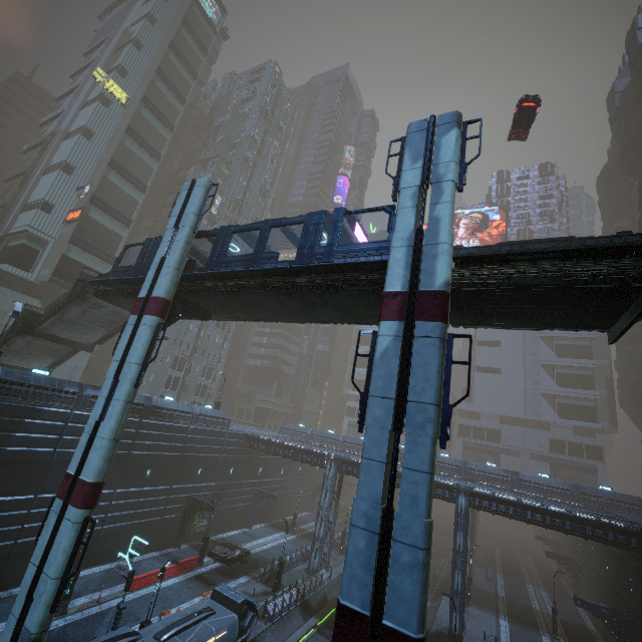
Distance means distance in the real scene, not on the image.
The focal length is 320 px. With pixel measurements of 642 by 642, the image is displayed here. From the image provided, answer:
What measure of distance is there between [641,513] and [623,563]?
34.6 ft

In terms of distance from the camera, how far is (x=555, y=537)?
56.6 meters

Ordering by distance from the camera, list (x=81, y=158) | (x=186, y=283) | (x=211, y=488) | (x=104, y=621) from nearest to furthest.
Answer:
(x=186, y=283) < (x=104, y=621) < (x=211, y=488) < (x=81, y=158)

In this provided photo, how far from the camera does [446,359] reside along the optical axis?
977 centimetres

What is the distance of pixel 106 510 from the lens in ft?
90.1

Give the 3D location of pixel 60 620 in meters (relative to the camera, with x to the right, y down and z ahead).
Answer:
(-16.40, 18.86, 20.22)

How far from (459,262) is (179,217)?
51.6 feet

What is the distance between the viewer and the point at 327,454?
1458 inches

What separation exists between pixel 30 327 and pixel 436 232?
101 feet

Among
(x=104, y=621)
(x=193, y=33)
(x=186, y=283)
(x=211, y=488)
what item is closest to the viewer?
(x=186, y=283)

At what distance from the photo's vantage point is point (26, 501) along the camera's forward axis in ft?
74.4

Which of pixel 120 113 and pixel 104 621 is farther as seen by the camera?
pixel 120 113

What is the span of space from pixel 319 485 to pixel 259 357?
102 ft

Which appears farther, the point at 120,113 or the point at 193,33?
the point at 193,33

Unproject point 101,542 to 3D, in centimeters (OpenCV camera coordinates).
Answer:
(-1867, 1884, 2734)

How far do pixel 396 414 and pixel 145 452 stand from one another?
29.9m

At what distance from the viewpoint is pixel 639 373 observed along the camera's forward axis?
58.4 metres

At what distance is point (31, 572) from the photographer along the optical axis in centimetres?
1363

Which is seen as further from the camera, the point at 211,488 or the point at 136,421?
the point at 211,488

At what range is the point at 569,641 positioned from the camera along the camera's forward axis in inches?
1209

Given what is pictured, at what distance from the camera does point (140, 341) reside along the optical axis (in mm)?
16250

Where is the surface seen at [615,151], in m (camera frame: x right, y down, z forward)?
(68.22, -39.16, 74.38)

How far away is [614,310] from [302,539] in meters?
45.8
